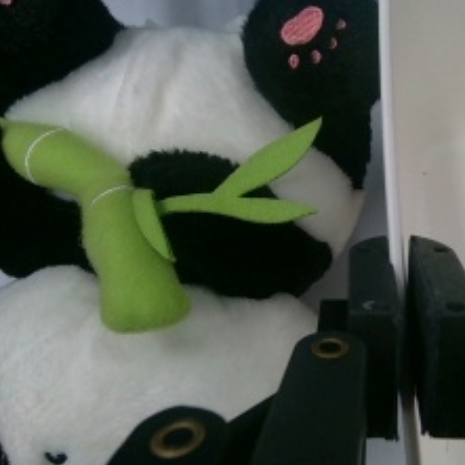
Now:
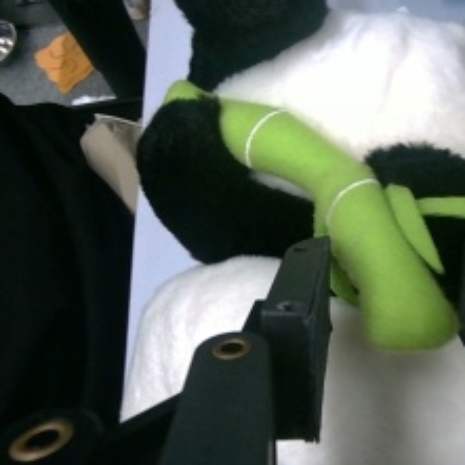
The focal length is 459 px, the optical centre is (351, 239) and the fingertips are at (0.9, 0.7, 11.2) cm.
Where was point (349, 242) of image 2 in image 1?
[92, 242]
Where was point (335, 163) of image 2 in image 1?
[100, 173]
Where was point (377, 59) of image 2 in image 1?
[148, 75]
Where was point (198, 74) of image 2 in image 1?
out of view
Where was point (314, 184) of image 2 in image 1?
[81, 194]
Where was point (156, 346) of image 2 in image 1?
out of view
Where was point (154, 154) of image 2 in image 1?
out of view
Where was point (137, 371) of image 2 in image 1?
out of view
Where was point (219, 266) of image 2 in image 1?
[25, 279]
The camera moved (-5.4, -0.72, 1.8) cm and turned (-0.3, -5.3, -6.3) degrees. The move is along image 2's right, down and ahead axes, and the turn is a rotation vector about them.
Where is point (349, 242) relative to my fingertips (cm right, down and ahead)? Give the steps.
In image 1: (92, 242)
Lens distortion: small
With the camera's turn undone = (92, 242) rotated by (0.3, 5.3, 6.3) degrees = (147, 215)
Shift in x = 147 − 349 = -202 px
Pixels from centre = 147 − 351 = -204 px
Depth = (focal length × move right − pixels from centre × move ahead) ÷ shift = (459 × (-5.4) − (-204) × 1.8) ÷ (-202) = (-2478.6 − (-367.2)) ÷ (-202) = -2111.4 ÷ (-202) = 10.5 cm
Right of the camera = (x − centre x) × depth ÷ focal length = (349 − 351) × 10.5 ÷ 459 = 0.0 cm
Down from the camera = (y − centre y) × depth ÷ focal length = (242 − 239) × 10.5 ÷ 459 = 0.1 cm
Offset = (right, down, depth) − fingertips = (0.0, 0.1, 10.5) − (0.9, 0.7, 11.2) = (-0.9, -0.6, -0.7) cm
Between the fingers? yes
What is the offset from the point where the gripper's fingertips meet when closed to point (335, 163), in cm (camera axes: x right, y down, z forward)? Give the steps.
In image 1: (100, 173)
Lens distortion: small
With the camera's turn undone = (100, 173) rotated by (0.3, 5.3, 6.3) degrees = (161, 150)
Shift in x = 161 − 335 = -174 px
Pixels from centre = 161 − 351 = -190 px
Depth = (focal length × move right − pixels from centre × move ahead) ÷ shift = (459 × (-5.4) − (-190) × 1.8) ÷ (-174) = (-2478.6 − (-342)) ÷ (-174) = -2136.6 ÷ (-174) = 12.3 cm
Right of the camera = (x − centre x) × depth ÷ focal length = (335 − 351) × 12.3 ÷ 459 = -0.4 cm
Down from the camera = (y − centre y) × depth ÷ focal length = (163 − 239) × 12.3 ÷ 459 = -2.0 cm
Offset = (right, down, depth) − fingertips = (-0.4, -2.0, 12.3) − (0.9, 0.7, 11.2) = (-1.3, -2.7, 1.1) cm
Between the fingers? no
